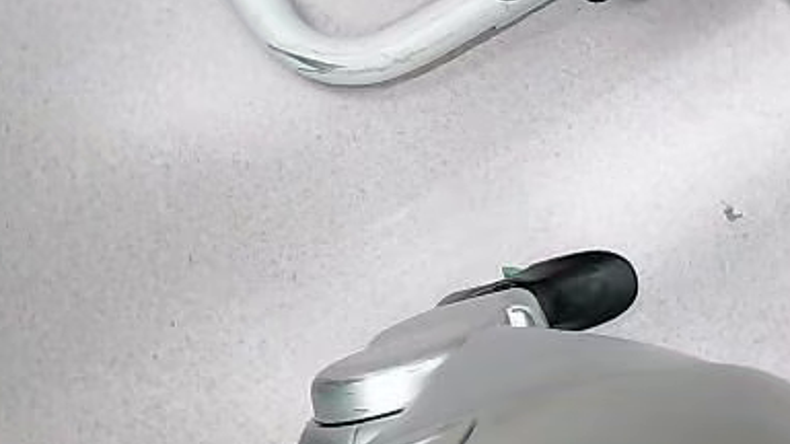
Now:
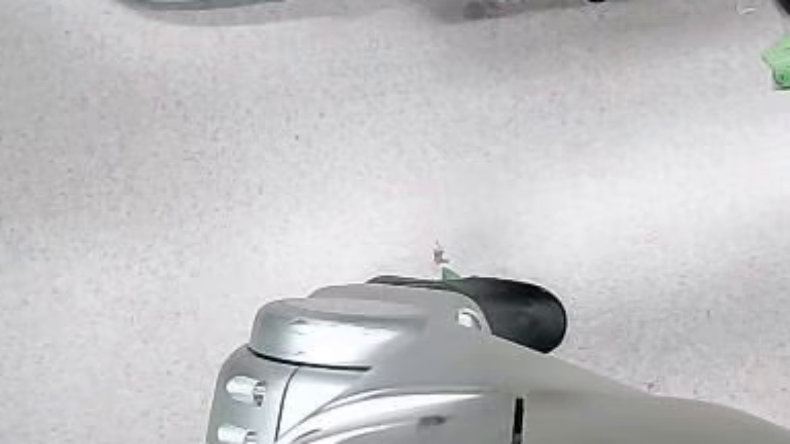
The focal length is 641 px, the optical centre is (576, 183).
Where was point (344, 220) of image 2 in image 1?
[634, 211]
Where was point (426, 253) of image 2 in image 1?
[719, 213]
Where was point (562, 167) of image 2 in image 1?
out of view
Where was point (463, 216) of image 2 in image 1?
[735, 168]
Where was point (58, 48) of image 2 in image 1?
[317, 155]
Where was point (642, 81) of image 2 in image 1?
out of view
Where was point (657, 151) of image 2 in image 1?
out of view
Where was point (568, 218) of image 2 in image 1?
out of view
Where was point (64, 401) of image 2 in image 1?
out of view
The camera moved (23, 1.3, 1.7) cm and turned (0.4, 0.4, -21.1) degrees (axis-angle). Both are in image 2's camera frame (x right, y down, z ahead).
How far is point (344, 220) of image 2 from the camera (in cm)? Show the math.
In image 1: (634, 211)
Lens distortion: small
Corrected for the turn = (634, 211) rotated by (-0.4, -0.4, 21.1) degrees = (615, 234)
Shift in x = 615 - 344 = 271 px
Pixels from centre = 615 - 576 = 39 px
Depth = (focal length · move right - pixels from centre · move ahead) / shift = (641 · 23 - 39 · 1.7) / 271 = (14743 - 66.3) / 271 = 14676.7 / 271 = 54.2 cm
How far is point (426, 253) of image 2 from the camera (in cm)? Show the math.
In image 1: (719, 213)
Lens distortion: small
Corrected for the turn = (719, 213) rotated by (-0.4, -0.4, 21.1) degrees = (693, 266)
Shift in x = 693 - 426 = 267 px
Pixels from centre = 693 - 576 = 117 px
Depth = (focal length · move right - pixels from centre · move ahead) / shift = (641 · 23 - 117 · 1.7) / 267 = (14743 - 198.9) / 267 = 14544.1 / 267 = 54.5 cm
